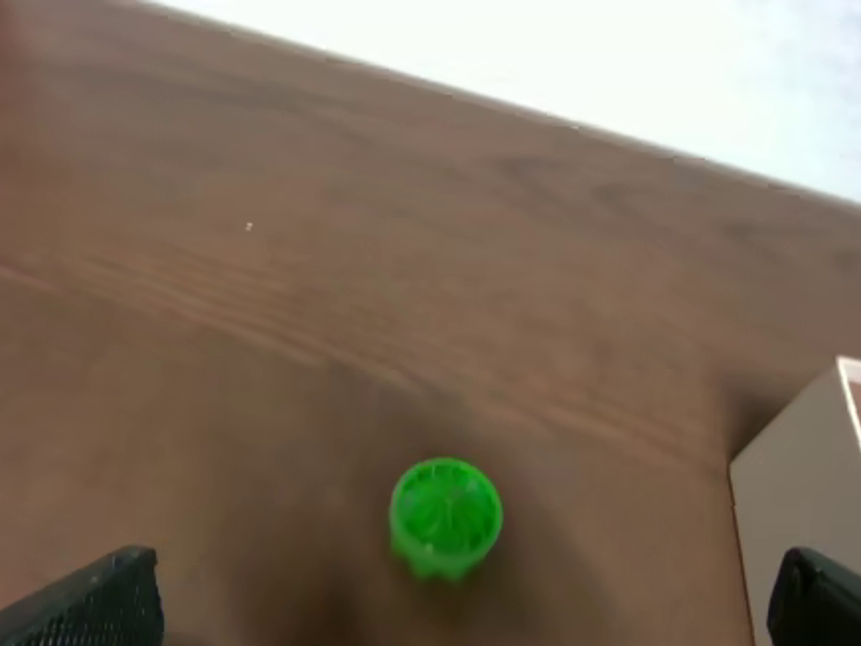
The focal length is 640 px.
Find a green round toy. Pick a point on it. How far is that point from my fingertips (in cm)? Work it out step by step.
Where the fingertips would meet: at (451, 584), depth ≈ 9.5 cm
Green round toy: at (445, 500), depth ≈ 29.6 cm
Ahead = object depth - fingertip depth = 29.6 - 9.5 = 20.1 cm
Right of the fingertips ≈ -0.5 cm
Down from the fingertips ≈ 3.3 cm
Distance = √(ahead² + right² + down²) = √(20.1² + (-0.5)² + 3.3²) = 20.4 cm
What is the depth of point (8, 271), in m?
0.365
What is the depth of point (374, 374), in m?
0.367
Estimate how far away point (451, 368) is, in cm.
38.0
